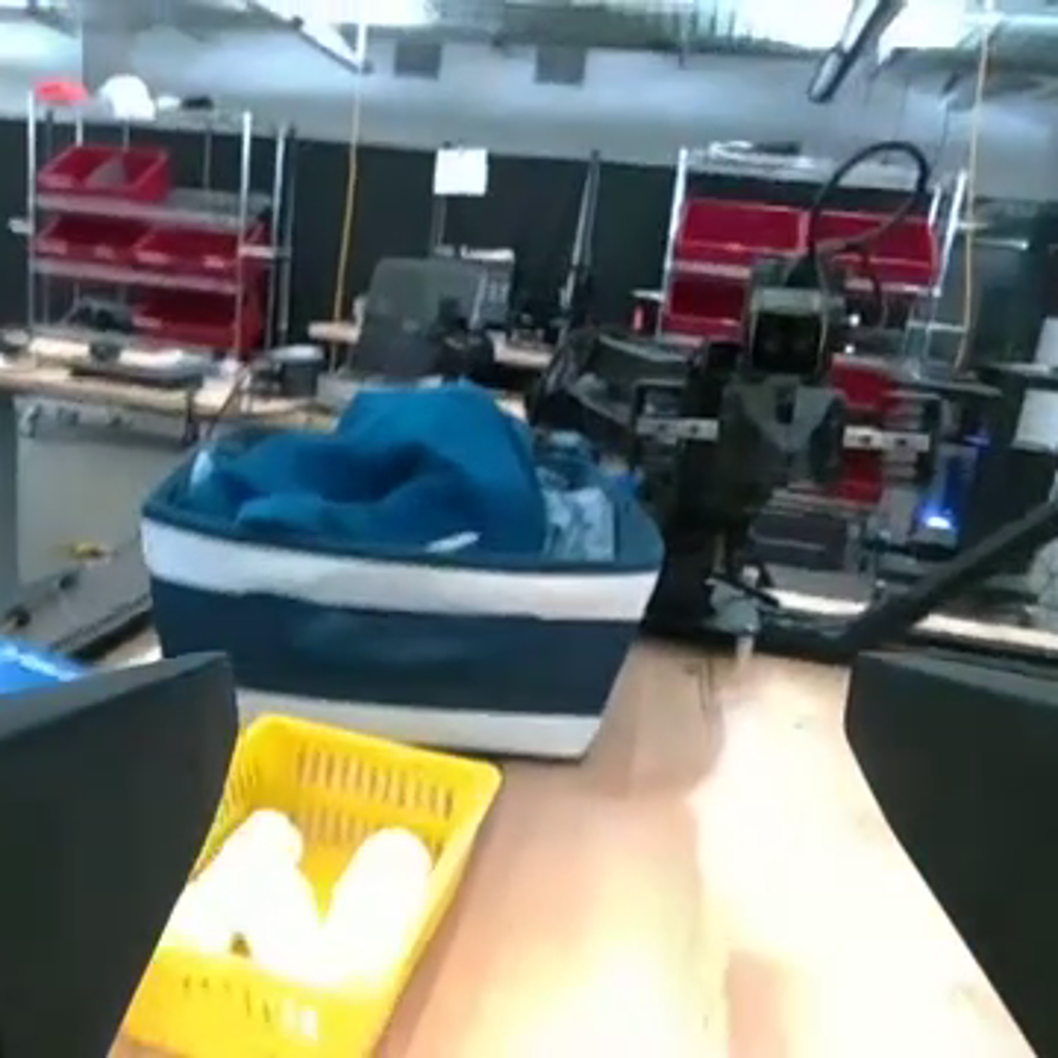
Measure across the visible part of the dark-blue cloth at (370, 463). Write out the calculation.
True span ≈ 20.2 cm
Opposite edges: (209, 455), (535, 472)
Span in the image = √((535 − 209)² + (472 − 455)²) = 326 px
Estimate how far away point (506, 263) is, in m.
4.478
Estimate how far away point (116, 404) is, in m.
2.103
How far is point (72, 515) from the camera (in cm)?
359.9
